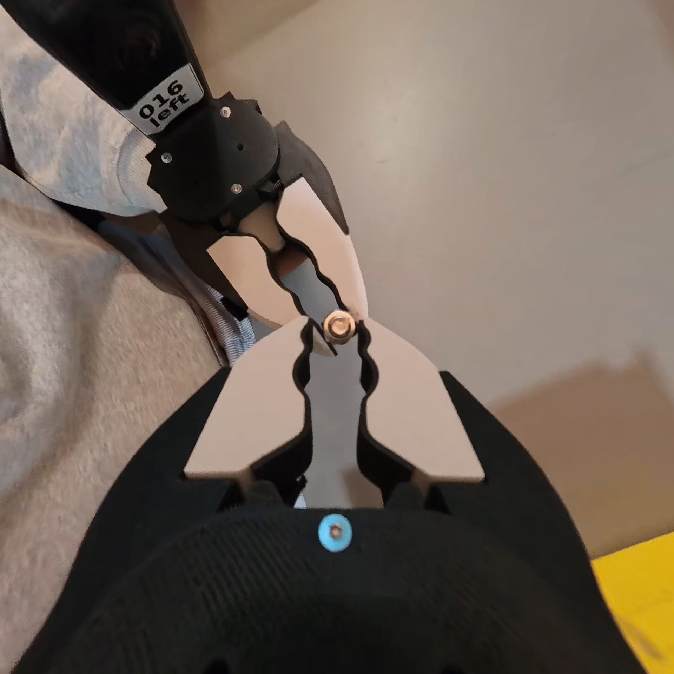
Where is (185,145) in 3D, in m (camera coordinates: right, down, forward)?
(-0.083, -0.105, 0.155)

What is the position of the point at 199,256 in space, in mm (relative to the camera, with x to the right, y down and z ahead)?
(-77, -45, 159)

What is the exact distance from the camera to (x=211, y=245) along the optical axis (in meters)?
0.159

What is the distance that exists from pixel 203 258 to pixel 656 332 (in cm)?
36.2

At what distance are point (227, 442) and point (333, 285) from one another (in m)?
0.107

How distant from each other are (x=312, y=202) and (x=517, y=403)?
0.792ft

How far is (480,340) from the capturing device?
260 millimetres

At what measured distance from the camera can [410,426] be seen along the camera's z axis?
7.6cm

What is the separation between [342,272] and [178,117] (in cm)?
11.9

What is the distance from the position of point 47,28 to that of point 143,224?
1.198ft

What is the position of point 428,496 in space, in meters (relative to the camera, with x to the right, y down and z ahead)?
(0.021, 0.037, 0.065)

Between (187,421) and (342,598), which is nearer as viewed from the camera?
(342,598)

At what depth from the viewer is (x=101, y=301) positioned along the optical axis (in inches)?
10.67

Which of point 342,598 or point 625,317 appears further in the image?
point 625,317

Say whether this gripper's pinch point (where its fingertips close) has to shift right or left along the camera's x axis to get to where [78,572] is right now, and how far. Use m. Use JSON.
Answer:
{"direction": "left", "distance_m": 0.044}

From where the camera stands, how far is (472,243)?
264 mm

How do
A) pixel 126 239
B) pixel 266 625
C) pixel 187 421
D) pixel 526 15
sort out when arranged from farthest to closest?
pixel 126 239
pixel 526 15
pixel 187 421
pixel 266 625

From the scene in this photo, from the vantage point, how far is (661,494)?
9.37 inches

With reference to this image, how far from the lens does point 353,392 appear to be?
27.1cm

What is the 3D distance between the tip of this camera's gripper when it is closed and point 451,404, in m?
0.076

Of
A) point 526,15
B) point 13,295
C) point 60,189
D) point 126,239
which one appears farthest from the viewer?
point 126,239

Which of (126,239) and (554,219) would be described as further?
(126,239)

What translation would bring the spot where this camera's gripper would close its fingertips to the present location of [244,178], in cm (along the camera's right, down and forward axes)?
(-5.0, -7.9, 0.8)

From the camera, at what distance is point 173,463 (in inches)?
2.56

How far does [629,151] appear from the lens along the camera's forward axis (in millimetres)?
252

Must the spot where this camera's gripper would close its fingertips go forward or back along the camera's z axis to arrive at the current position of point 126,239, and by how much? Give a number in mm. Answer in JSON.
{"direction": "forward", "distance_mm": 210}

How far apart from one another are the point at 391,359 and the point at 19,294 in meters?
0.274
